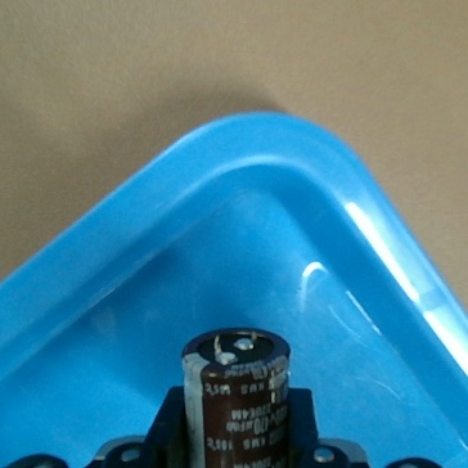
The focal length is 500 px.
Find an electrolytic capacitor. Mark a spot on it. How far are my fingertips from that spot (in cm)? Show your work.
Where the fingertips would meet: pixel (239, 434), depth ≈ 16.4 cm
Electrolytic capacitor: pixel (235, 368), depth ≈ 12.8 cm
Forward = object depth - fingertip depth = 12.8 - 16.4 = -3.6 cm
Right of the fingertips ≈ 0.1 cm
Down from the fingertips ≈ -3.1 cm
Total distance = sqrt(forward^2 + right^2 + down^2) = sqrt((-3.6)^2 + 0.1^2 + (-3.1)^2) = 4.8 cm
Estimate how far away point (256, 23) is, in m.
0.156
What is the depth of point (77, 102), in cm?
15.4
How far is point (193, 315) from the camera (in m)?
0.171
